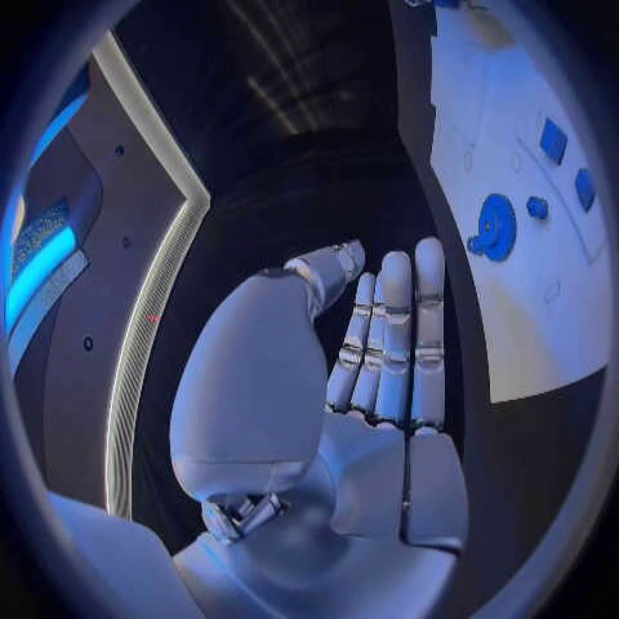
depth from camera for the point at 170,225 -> ~1173 millimeters
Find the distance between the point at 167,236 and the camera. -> ~1109 millimeters
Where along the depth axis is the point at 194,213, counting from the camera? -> ~1317 millimeters
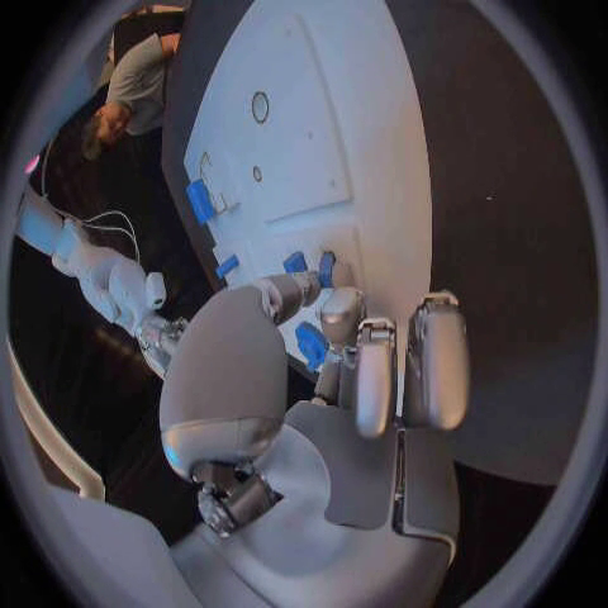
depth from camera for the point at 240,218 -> ~214 millimeters
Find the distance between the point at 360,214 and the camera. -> ~109 millimeters
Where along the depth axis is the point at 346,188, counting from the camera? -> ~102 millimeters
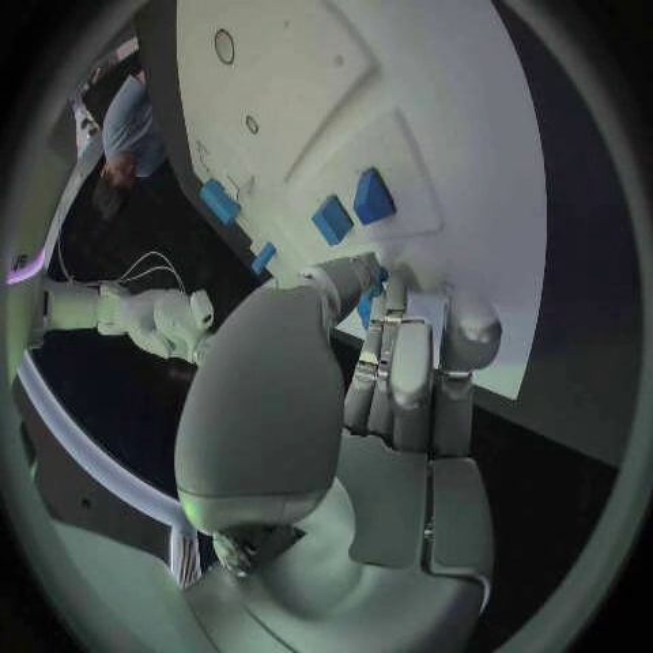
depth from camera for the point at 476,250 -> ~77 millimeters
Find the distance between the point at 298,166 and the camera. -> ~116 millimeters
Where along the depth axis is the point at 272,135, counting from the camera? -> ~97 millimeters
